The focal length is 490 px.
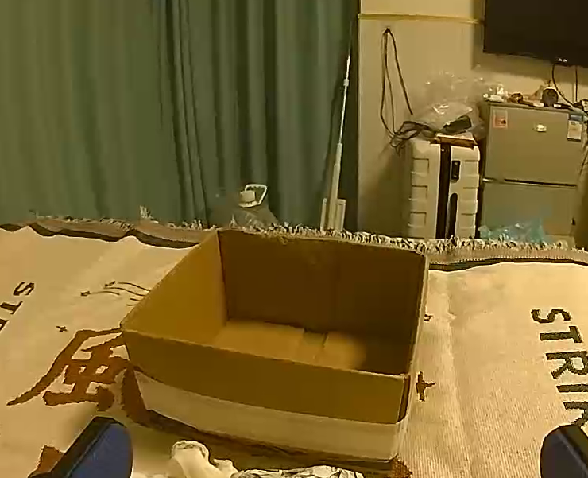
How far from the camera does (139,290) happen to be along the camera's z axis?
627mm

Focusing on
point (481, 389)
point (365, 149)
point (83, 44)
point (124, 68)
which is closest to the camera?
point (481, 389)

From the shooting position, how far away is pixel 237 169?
8.042 feet

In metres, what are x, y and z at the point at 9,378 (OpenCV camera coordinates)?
(-0.328, 0.149, 0.475)

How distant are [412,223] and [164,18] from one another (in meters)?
1.524

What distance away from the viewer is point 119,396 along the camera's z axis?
1.469 feet

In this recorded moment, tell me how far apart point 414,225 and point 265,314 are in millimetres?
1448

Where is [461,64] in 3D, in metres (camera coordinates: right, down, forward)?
(0.723, -0.786, 1.994)

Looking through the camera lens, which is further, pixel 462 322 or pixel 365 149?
pixel 365 149

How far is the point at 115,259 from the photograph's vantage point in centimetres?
69.4

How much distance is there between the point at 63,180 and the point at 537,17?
2004 millimetres

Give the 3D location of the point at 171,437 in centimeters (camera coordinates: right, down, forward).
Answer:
(-11.0, 17.0, 39.5)

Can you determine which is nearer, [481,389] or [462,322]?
[481,389]

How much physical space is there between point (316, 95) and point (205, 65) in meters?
0.571

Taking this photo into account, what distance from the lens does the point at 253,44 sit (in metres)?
2.212

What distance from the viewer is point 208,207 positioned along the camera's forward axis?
2520mm

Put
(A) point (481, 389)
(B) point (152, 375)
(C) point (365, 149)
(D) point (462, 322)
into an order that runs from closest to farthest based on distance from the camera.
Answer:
1. (B) point (152, 375)
2. (A) point (481, 389)
3. (D) point (462, 322)
4. (C) point (365, 149)

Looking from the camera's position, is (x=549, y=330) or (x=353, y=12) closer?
(x=549, y=330)

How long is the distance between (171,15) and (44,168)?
1.104 meters

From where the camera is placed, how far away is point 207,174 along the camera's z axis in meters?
2.473

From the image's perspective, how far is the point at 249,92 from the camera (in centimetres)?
229.6

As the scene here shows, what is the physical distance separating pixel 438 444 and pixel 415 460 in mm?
24

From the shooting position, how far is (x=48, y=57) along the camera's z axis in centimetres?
143.9
